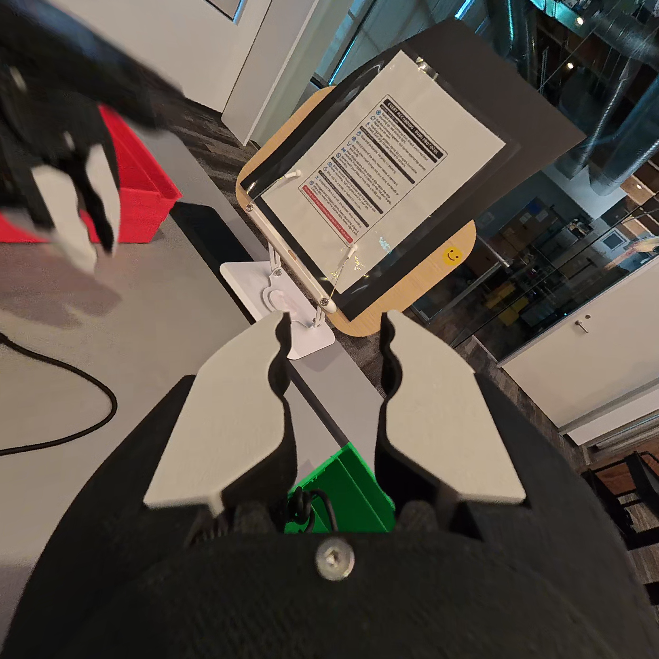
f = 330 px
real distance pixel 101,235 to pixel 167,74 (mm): 3367
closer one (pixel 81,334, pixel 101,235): pixel 101,235
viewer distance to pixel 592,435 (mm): 3361
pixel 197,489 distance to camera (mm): 64
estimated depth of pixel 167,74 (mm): 2752
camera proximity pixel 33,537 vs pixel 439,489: pixel 439,489
